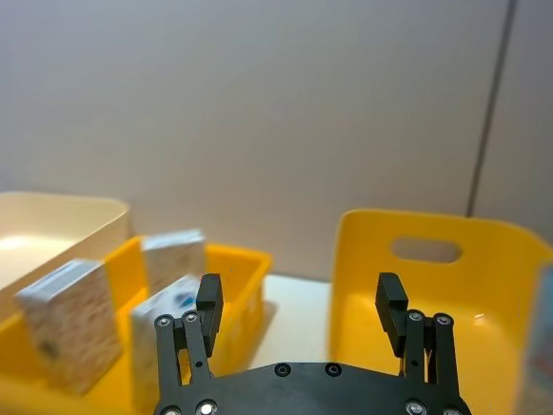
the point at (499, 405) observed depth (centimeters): 32.9
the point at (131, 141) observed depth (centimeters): 52.0
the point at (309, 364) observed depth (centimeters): 11.9
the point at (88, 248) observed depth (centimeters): 44.3
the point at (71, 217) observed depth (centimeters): 57.6
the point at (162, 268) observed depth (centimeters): 37.0
